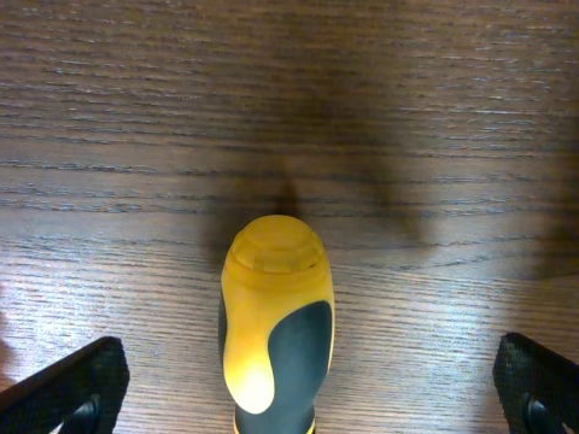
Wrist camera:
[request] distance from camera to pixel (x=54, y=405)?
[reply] 7.2 cm
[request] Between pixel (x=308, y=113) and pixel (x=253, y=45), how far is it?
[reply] 2.1 cm
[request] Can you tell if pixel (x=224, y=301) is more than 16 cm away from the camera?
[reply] No
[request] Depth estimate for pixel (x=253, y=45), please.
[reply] 9.5 cm
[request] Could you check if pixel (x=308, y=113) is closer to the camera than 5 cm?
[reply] No
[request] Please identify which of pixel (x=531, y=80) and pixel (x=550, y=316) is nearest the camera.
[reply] Pixel (x=531, y=80)
